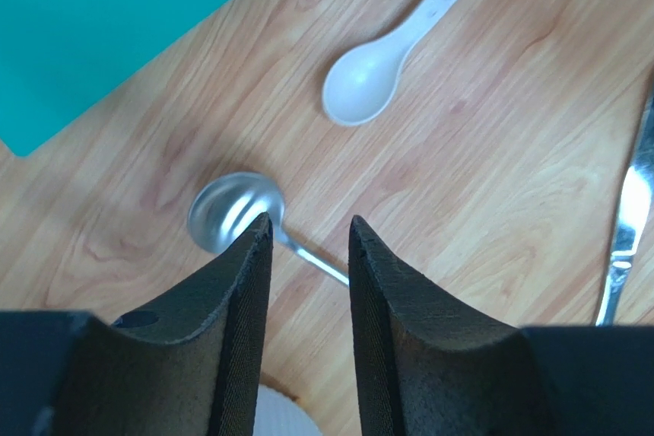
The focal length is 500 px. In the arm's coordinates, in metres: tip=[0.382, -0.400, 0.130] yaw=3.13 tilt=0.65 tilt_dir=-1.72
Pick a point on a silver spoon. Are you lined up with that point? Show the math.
Silver spoon: at (242, 195)
Spot straight below the gripper: (290, 154)
Offset right in the picture ≈ -0.024 m
Offset up in the picture ≈ -0.015 m
Picture right, in the arm's axes = (cos(yaw), sin(yaw)) = (cos(3.13), sin(3.13)) = (-1.000, 0.012)
Picture up, in the arm's axes = (-sin(yaw), cos(yaw)) = (-0.012, -1.000)
Move = offset right × picture right + offset up × picture up = -0.024 × (-1.000, 0.012) + (-0.015) × (-0.012, -1.000) = (0.024, 0.015) m
New position = tip + move = (0.382, -0.400) + (0.024, 0.015) = (0.406, -0.385) m
Length of the move = √(0.024² + 0.015²) = 0.028 m
Lined up (within 0.02 m)? 0.028 ≥ 0.02, so no
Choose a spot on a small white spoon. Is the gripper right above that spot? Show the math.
Small white spoon: at (364, 73)
Spot straight below the gripper: (290, 154)
Offset right in the picture ≈ 0.036 m
Offset up in the picture ≈ 0.042 m
Picture right, in the arm's axes = (cos(yaw), sin(yaw)) = (cos(3.13), sin(3.13)) = (-1.000, 0.012)
Picture up, in the arm's axes = (-sin(yaw), cos(yaw)) = (-0.012, -1.000)
Move = offset right × picture right + offset up × picture up = 0.036 × (-1.000, 0.012) + 0.042 × (-0.012, -1.000) = (-0.037, -0.042) m
New position = tip + move = (0.382, -0.400) + (-0.037, -0.042) = (0.345, -0.442) m
Length of the move = √((-0.037)² + (-0.042)²) = 0.056 m
Lined up (within 0.02 m)? 0.056 ≥ 0.02, so no
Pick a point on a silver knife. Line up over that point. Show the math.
Silver knife: at (638, 189)
Spot straight below the gripper: (290, 154)
Offset right in the picture ≈ 0.203 m
Offset up in the picture ≈ -0.024 m
Picture right, in the arm's axes = (cos(yaw), sin(yaw)) = (cos(3.13), sin(3.13)) = (-1.000, 0.012)
Picture up, in the arm's axes = (-sin(yaw), cos(yaw)) = (-0.012, -1.000)
Move = offset right × picture right + offset up × picture up = 0.203 × (-1.000, 0.012) + (-0.024) × (-0.012, -1.000) = (-0.203, 0.026) m
New position = tip + move = (0.382, -0.400) + (-0.203, 0.026) = (0.179, -0.374) m
Length of the move = √((-0.203)² + 0.026²) = 0.205 m
Lined up already (within 0.02 m)? 0.205 ≥ 0.02, so no
